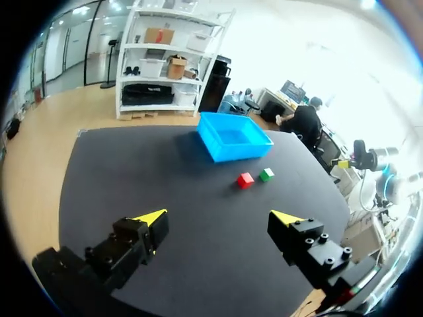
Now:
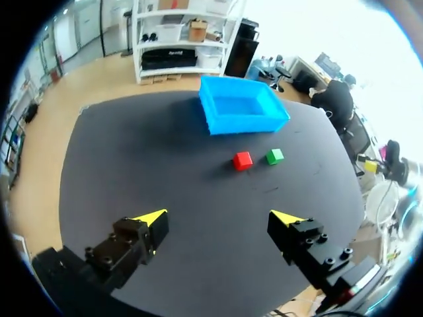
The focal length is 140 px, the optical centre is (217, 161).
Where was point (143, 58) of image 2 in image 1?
[123, 92]
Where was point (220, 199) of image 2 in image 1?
[235, 213]
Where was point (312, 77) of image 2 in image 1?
[279, 106]
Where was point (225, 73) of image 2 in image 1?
[199, 110]
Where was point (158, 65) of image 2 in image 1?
[138, 101]
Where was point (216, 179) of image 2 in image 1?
[228, 197]
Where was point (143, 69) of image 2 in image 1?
[123, 104]
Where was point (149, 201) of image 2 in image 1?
[172, 221]
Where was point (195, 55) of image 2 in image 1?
[172, 92]
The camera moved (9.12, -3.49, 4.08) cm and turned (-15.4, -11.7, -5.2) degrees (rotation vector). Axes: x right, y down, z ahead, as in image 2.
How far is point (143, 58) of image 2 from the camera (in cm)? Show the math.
Same point in image 1: (123, 92)
Lens distortion: too large to triangulate
Estimated depth ≈ 113.8 cm
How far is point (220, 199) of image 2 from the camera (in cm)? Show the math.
Same point in image 1: (235, 213)
Lens distortion: small
Corrected for the turn = (235, 213) rotated by (15.4, 11.7, 5.2) degrees = (260, 177)
Parallax in x = 260 − 220 = 40 px
Pixels from centre = 260 − 217 = 43 px
Depth = (focal length × move right − pixels from centre × move ahead) ÷ parallax = (140 × 9.12 − 43 × 4.08) ÷ 40 = (1276.8 − 175.44) ÷ 40 = 1101.36 ÷ 40 = 27.5 cm
